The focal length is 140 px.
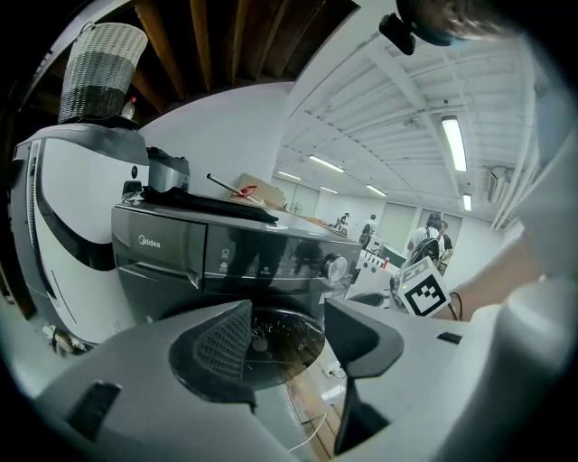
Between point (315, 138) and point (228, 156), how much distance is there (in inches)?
95.80

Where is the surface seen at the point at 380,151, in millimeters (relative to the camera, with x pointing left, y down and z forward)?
(-2065, -1857, 2468)

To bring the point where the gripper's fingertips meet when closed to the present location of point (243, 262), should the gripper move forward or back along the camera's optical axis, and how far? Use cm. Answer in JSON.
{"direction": "forward", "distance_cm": 12.8}

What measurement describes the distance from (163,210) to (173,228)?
0.142 ft

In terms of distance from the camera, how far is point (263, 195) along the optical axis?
1540 mm

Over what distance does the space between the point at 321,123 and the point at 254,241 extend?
117.52 inches

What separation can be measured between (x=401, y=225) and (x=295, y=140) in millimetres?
5078

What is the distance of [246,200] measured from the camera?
942 mm

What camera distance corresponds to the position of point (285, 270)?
0.274 m

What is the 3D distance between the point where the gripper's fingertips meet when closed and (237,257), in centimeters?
15.8

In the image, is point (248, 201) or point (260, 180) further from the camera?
point (260, 180)

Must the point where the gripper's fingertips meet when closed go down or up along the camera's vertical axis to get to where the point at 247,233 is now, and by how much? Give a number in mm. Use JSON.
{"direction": "up", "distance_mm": 53}

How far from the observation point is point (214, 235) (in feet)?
0.688

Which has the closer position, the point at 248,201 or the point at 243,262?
the point at 243,262

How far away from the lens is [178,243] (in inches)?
7.48

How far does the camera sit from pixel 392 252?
435.6 cm

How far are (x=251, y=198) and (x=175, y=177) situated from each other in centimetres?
64.2

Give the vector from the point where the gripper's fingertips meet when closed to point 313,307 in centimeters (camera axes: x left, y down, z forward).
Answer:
(-5.9, 14.8, 22.9)

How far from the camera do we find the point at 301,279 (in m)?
0.295

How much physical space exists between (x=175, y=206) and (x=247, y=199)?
0.767m

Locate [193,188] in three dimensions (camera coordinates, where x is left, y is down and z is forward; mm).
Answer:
(1069, -506, 1308)

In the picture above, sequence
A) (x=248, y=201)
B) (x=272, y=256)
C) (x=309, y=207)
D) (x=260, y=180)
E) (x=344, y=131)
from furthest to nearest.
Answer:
(x=309, y=207), (x=344, y=131), (x=260, y=180), (x=248, y=201), (x=272, y=256)

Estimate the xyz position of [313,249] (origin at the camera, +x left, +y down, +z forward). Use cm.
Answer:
(-5.3, 3.5, 29.0)

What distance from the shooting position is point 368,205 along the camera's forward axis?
5.729 m

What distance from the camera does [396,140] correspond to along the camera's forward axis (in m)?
1.863

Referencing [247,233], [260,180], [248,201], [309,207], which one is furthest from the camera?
[309,207]

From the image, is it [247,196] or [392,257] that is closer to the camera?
[247,196]
